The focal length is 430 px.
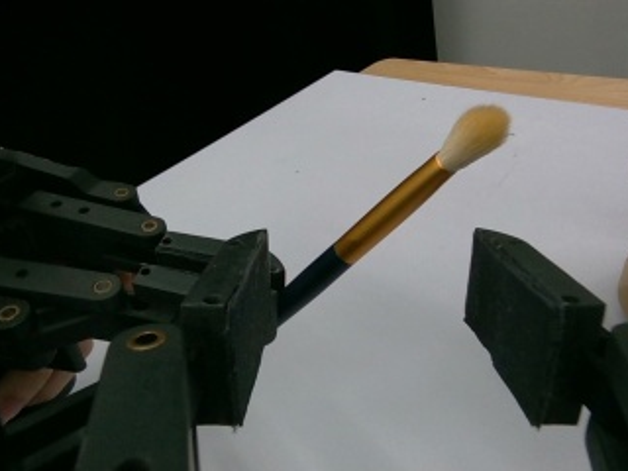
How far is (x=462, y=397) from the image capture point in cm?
21.3

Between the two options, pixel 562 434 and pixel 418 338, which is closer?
pixel 562 434

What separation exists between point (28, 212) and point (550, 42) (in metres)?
1.55

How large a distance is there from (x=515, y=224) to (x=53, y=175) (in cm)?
27.0

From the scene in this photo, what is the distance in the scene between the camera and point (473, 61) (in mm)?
1522

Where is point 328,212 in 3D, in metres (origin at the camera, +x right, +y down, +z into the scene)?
(0.013, -0.020, 0.371)

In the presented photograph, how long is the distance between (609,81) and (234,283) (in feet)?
1.66

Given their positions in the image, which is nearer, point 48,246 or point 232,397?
point 232,397

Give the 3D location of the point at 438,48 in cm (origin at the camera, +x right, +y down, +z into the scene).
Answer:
(47.3, -71.1, 159.1)

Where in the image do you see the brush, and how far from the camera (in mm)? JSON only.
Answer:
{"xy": [399, 209], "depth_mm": 92}

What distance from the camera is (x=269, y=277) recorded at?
0.398 feet

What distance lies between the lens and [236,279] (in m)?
0.08

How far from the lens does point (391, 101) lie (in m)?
0.50

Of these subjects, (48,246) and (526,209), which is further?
(526,209)

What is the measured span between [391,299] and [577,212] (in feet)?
0.46

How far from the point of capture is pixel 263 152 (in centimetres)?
50.7

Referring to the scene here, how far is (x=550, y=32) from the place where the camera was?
1288mm

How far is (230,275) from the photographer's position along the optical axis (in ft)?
0.26
